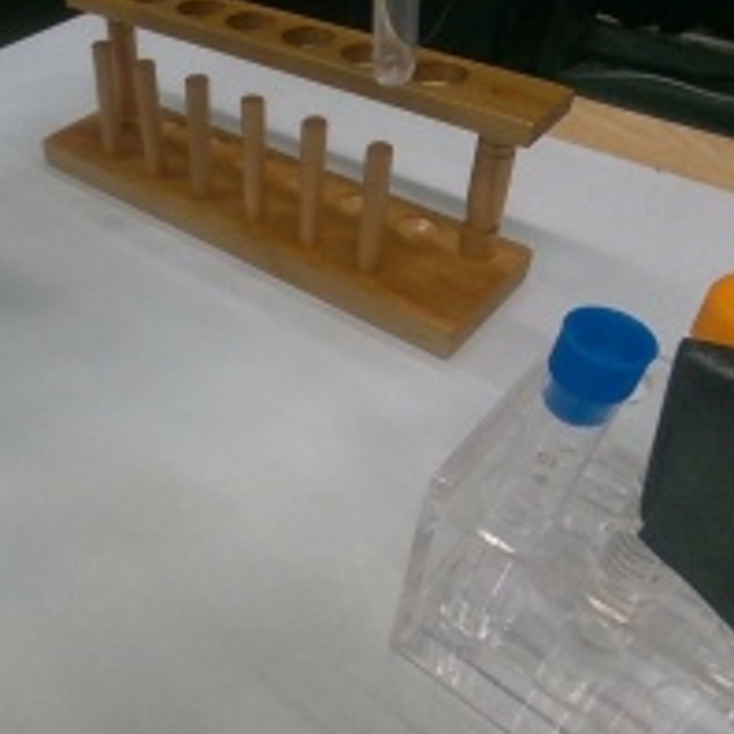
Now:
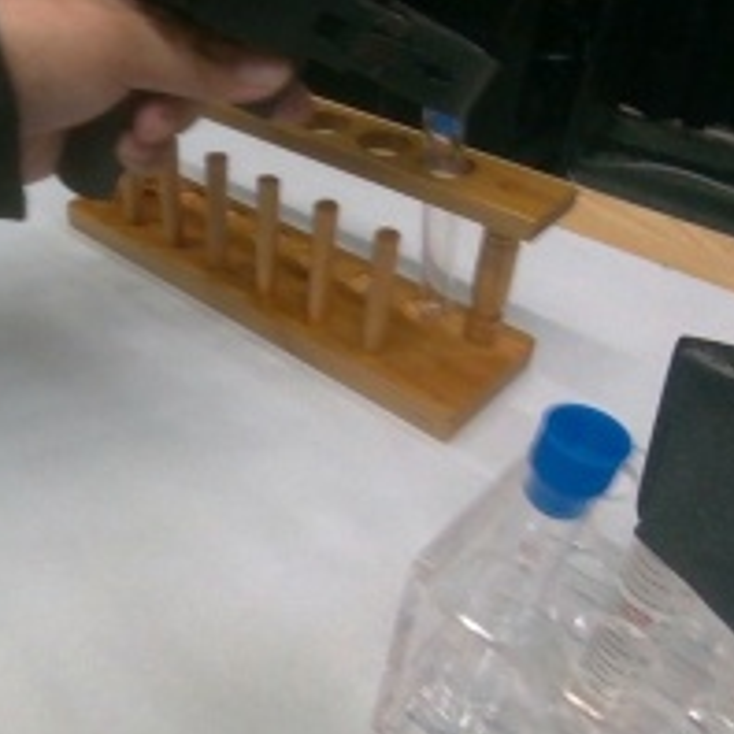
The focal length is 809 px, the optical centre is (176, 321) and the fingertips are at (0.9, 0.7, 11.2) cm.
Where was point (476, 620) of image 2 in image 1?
[495, 534]
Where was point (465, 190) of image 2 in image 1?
[456, 98]
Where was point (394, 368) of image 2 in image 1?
[391, 288]
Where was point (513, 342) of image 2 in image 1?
[510, 255]
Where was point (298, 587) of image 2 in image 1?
[307, 514]
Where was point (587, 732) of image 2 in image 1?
[606, 636]
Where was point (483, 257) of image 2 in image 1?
[478, 167]
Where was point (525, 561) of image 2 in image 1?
[542, 472]
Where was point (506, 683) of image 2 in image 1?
[523, 594]
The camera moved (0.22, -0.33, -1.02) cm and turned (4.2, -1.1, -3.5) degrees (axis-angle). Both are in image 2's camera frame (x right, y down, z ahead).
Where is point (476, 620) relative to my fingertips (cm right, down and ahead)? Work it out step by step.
Same point in image 1: (495, 534)
Lens distortion: small
With the camera's turn undone = (495, 534) rotated by (-4.2, 1.1, 3.5) degrees = (505, 621)
Shift in x = 505 - 476 = 29 px
Pixels from centre = 505 - 176 = 329 px
Depth = (focal length * move right - pixels from centre * move ahead) / shift = (809 * 0.22 - 329 * (-1.02)) / 29 = (177.98 - (-335.58)) / 29 = 513.56 / 29 = 17.7 cm
Right of the camera = (x - centre x) * depth / focal length = (476 - 176) * 17.7 / 809 = 6.6 cm
Down from the camera = (y - centre y) * depth / focal length = (620 - 321) * 17.7 / 809 = 6.5 cm
Offset = (right, down, depth) - fingertips = (6.6, 6.5, 17.7) - (0.9, 0.7, 11.2) = (5.7, 5.8, 6.5) cm
Is that point where the fingertips would close? no
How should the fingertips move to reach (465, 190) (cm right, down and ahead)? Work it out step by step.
Same point in image 1: (456, 98)
Lens distortion: small, but the point shifts too little to triangulate reliably
Estimated depth: about 29.8 cm
Right of the camera = (x - centre x) * depth / focal length = (465 - 176) * 29.8 / 809 = 10.6 cm
Down from the camera = (y - centre y) * depth / focal length = (190 - 321) * 29.8 / 809 = -4.8 cm
Offset = (right, down, depth) - fingertips = (10.6, -4.8, 29.8) - (0.9, 0.7, 11.2) = (9.7, -5.5, 18.6) cm
Is that point where the fingertips would close? no
